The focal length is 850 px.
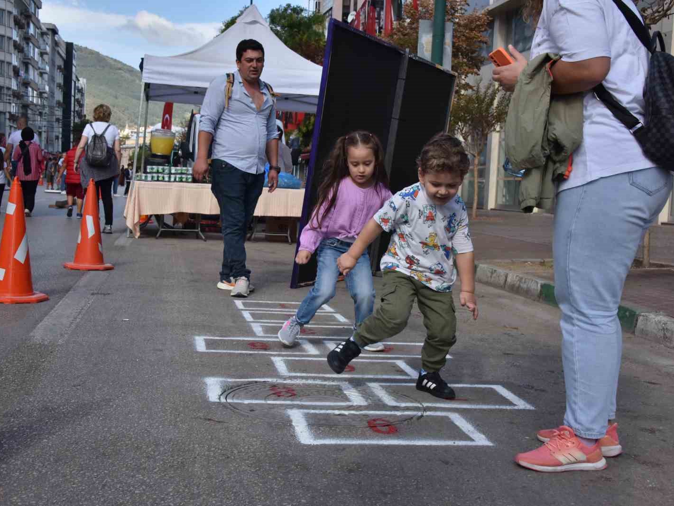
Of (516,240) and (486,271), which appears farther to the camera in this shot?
(516,240)

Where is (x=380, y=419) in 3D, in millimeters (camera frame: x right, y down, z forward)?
(190, 725, 3732)

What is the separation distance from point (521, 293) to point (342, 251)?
4.10 meters

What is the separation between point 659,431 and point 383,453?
4.44 ft

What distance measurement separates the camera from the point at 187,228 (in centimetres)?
1419

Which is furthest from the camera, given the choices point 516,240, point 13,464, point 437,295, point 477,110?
point 477,110

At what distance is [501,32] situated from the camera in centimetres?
3142

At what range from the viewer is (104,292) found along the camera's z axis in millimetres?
6980

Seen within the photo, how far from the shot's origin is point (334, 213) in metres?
4.89

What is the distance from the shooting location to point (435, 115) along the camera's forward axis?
8.16 m

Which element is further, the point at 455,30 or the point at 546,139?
the point at 455,30

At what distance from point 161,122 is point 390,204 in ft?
62.7

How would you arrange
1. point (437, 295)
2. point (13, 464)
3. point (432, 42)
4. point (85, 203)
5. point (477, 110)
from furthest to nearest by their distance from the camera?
point (477, 110) → point (432, 42) → point (85, 203) → point (437, 295) → point (13, 464)

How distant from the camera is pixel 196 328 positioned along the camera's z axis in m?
5.66

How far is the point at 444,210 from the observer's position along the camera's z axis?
13.4 feet

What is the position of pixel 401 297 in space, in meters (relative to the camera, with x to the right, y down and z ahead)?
(0.31, 0.21, 4.10)

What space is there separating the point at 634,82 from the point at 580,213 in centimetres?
50

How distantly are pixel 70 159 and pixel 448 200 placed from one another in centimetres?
1370

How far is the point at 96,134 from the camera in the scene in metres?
12.5

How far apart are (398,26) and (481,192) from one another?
1257cm

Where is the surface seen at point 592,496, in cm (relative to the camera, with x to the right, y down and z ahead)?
(87, 83, 293)

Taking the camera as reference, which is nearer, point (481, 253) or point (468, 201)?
point (481, 253)

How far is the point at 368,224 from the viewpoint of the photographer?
4077 millimetres
